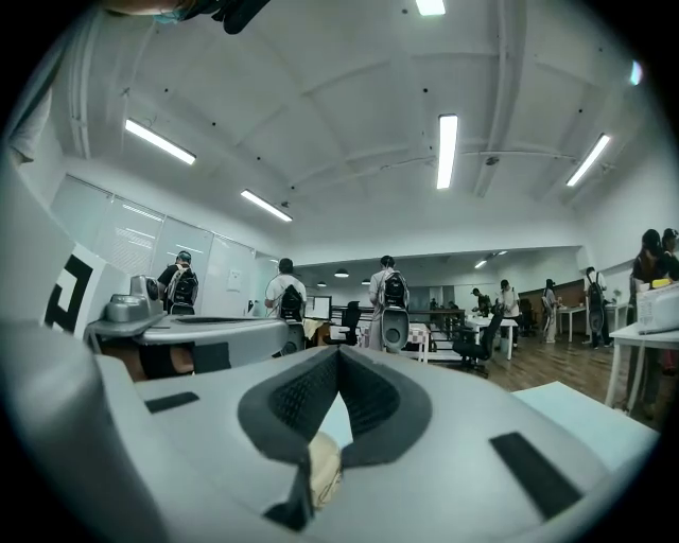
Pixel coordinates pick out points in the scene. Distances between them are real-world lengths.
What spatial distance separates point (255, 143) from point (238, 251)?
2.303m

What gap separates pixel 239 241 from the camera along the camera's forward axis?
337.5 cm

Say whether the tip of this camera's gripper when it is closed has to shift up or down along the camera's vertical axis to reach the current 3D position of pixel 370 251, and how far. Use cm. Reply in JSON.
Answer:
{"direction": "up", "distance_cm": 44.4}

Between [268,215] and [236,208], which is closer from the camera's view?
[236,208]

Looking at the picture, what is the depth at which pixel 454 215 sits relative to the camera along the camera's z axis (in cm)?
283.3

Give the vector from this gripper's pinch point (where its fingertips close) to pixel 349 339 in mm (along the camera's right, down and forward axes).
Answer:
(186, 1116, 2408)

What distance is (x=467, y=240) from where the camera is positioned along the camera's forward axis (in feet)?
8.720

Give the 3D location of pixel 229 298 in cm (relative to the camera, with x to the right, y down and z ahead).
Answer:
(-236.4, 63.3, 305.2)

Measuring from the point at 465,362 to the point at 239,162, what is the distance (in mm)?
5115

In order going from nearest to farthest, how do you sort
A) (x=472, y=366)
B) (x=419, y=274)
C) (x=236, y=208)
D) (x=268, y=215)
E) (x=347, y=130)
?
(x=472, y=366), (x=347, y=130), (x=236, y=208), (x=268, y=215), (x=419, y=274)

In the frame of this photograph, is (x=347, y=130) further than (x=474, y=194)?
No

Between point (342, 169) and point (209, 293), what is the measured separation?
361.9 centimetres

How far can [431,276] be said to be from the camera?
4973 mm

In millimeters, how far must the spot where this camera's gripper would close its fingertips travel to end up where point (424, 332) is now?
2174

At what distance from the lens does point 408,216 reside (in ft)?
10.683

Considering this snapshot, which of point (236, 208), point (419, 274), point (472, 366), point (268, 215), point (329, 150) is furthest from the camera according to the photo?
point (419, 274)

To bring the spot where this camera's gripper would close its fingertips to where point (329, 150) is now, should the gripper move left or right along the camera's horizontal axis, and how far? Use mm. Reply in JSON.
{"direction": "left", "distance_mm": 156}

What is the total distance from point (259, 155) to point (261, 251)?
231.2 centimetres

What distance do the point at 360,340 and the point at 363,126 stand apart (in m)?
3.208

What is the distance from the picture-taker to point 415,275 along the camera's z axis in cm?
518.3

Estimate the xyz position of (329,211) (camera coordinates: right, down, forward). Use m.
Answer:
(-0.253, -1.569, 4.180)

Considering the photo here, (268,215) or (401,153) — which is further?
(268,215)

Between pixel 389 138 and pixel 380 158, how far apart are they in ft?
1.443

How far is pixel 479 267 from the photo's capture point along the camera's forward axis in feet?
14.179

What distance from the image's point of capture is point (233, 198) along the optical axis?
3.227 m

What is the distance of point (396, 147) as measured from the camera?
87.92 inches

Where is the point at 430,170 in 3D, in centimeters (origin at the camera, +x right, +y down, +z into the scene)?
(174.2, -189.3, 251.8)
